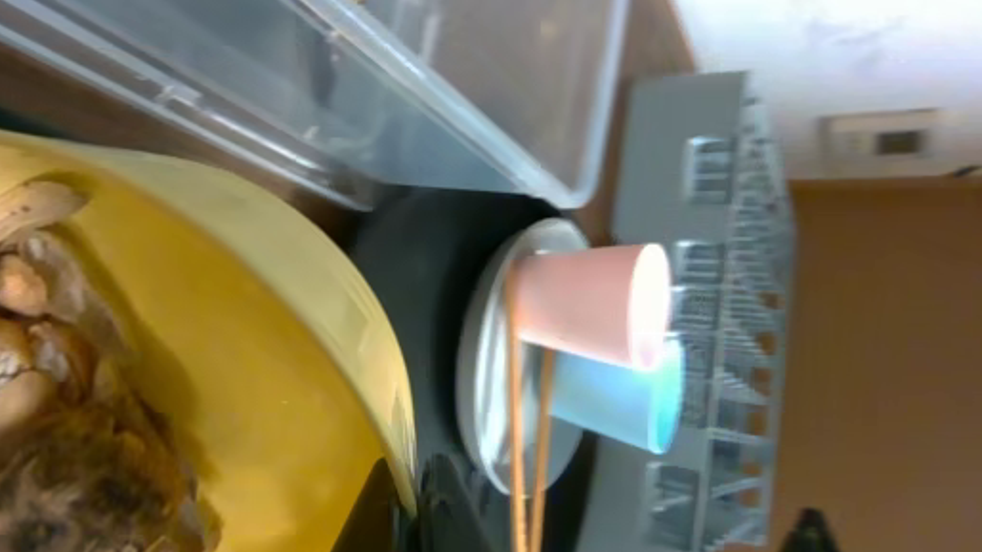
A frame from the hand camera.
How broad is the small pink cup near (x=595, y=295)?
Roughly 6.2 centimeters

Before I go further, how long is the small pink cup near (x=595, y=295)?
Roughly 9.1 centimeters

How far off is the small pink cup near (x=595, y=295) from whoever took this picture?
Roughly 34.8 centimeters

